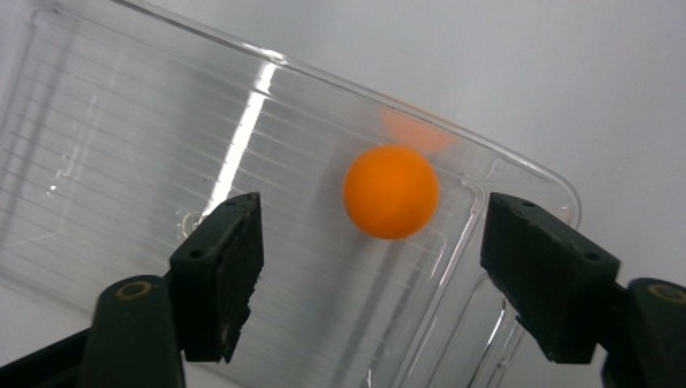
<question>I'd like to know the distance between pixel (233, 214) and pixel (317, 126). Use centimetres. Round it. Leave out the unit.</question>
<answer>10</answer>
<question>Tell me the distance from the viewpoint to pixel (46, 274). Use centimetres. Round it. Leave out the unit.</question>
<answer>20</answer>
<question>From where this photo was taken, how far away is pixel (317, 126), in centimetres? Round it. Leave out the unit.</question>
<answer>18</answer>
<question>What distance separates pixel (345, 134) from the camera, in centimetres? Round it. Leave out the unit.</question>
<answer>18</answer>
<question>What's the depth of pixel (659, 120) in this frame, in centimetres? Round it. Leave out the unit.</question>
<answer>17</answer>
<question>Where along the depth axis is pixel (513, 185), counting from the camera, in centimetres? Round it. Leave out the unit.</question>
<answer>17</answer>
